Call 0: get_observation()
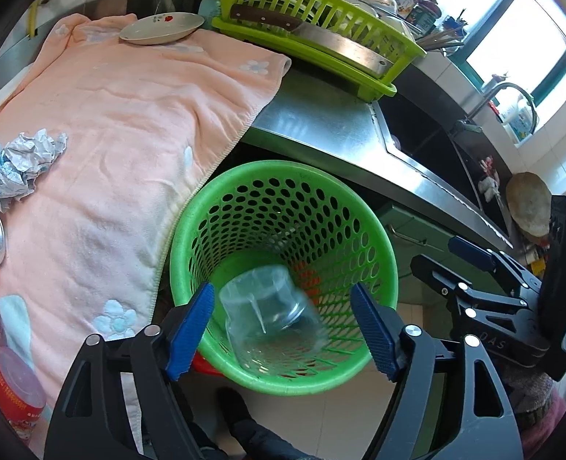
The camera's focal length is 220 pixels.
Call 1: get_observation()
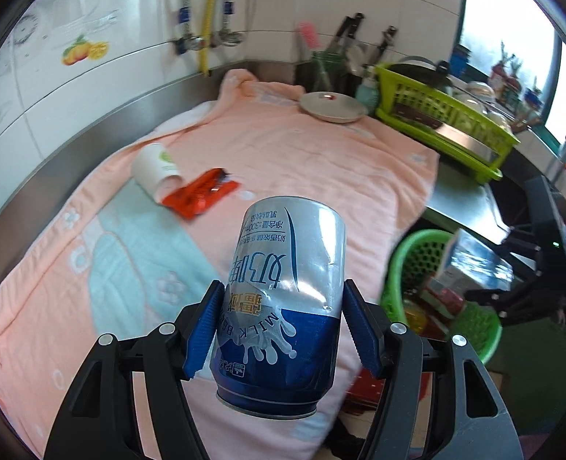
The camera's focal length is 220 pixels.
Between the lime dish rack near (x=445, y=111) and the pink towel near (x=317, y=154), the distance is 343 mm.
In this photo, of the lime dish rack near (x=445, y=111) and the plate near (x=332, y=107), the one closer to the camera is the lime dish rack.
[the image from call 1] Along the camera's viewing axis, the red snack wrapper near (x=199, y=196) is 269 mm out.
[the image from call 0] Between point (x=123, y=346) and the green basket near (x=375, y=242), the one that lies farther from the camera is the green basket near (x=375, y=242).
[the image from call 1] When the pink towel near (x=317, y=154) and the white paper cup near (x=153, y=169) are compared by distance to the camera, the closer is the white paper cup.
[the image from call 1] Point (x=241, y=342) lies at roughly 82 mm from the camera.
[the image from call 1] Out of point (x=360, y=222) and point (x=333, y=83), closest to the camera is point (x=360, y=222).
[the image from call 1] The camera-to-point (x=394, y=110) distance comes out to 428 mm.
